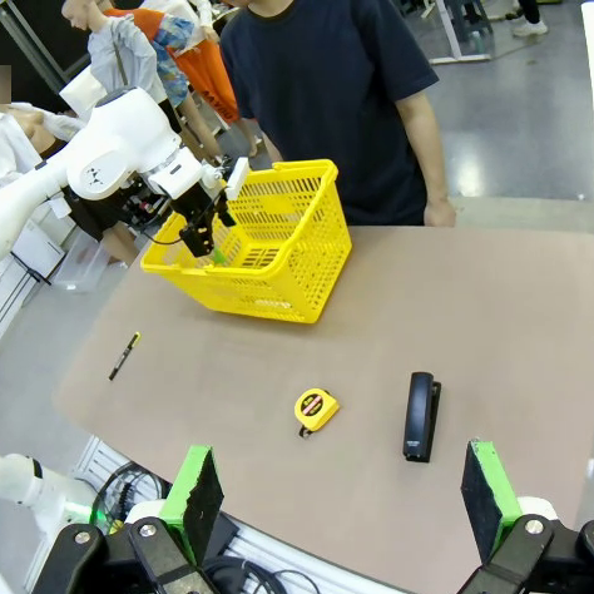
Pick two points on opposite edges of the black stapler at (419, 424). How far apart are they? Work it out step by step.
True span ≈ 12.0 cm
Opposite edges: (414, 462), (427, 372)
Span in the image = √((427 - 414)² + (462 - 372)²) = 91 px
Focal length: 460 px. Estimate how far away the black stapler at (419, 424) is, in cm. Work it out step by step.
Distance from the camera = focal length · true span / span in the image = 460 · 12.0 / 91 = 60.7 cm
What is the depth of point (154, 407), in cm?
84.6
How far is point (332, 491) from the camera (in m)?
0.607
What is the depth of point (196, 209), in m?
0.681
